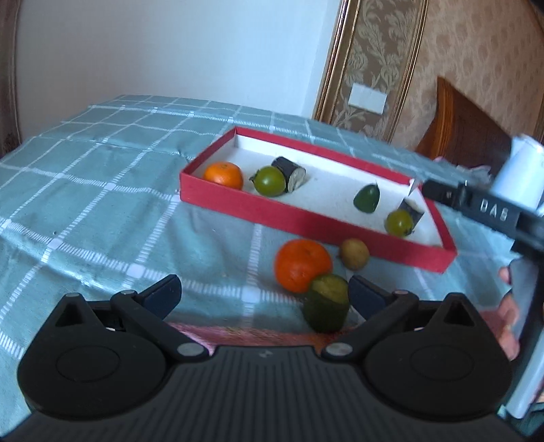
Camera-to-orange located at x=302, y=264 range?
6.9 inches
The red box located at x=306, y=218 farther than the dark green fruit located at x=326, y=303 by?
3.0 inches
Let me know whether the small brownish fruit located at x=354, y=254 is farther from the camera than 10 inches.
No
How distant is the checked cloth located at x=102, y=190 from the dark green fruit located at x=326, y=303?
9.9 inches
